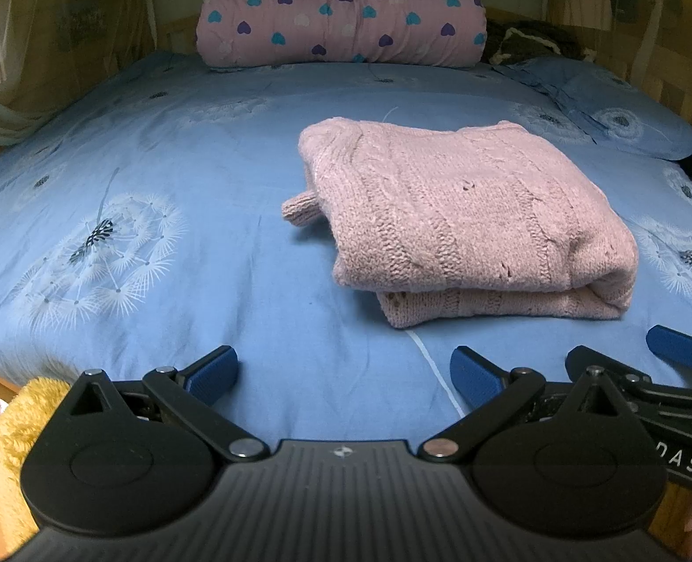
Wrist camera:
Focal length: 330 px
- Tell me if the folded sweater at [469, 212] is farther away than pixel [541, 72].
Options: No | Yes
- No
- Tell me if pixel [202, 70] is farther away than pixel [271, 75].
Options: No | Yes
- Yes
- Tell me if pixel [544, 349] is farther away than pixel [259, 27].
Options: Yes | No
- No
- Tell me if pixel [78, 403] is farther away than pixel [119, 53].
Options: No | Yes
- No
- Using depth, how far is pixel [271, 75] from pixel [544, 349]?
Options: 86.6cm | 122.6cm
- 86.6cm
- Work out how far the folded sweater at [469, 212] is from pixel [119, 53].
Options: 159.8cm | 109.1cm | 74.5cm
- 159.8cm
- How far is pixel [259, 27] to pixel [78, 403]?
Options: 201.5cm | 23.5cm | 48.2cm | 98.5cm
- 98.5cm
